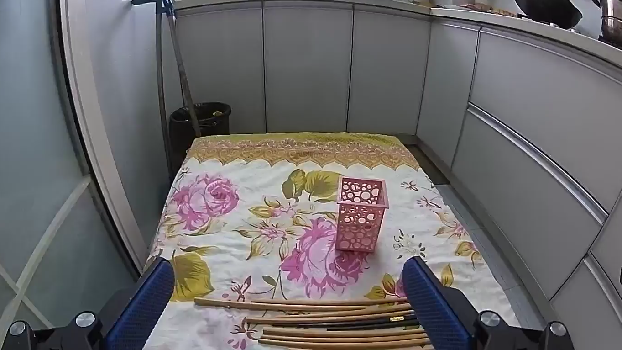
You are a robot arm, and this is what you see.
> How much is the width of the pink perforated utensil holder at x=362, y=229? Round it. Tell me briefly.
Approximately 7 centimetres.
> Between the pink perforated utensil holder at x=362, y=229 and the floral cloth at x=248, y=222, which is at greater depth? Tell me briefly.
The floral cloth is farther.
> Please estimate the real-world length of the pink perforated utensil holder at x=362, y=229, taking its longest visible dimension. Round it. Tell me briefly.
About 12 centimetres.
